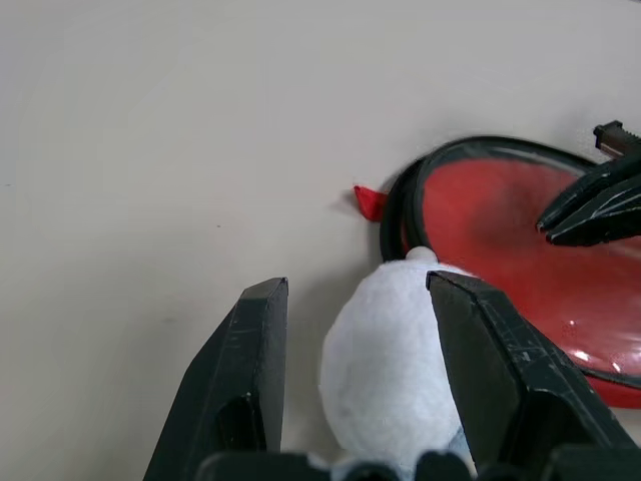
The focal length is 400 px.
the red fabric @ 371,200, width
Tell me briefly.
Around 0.017 meters across.
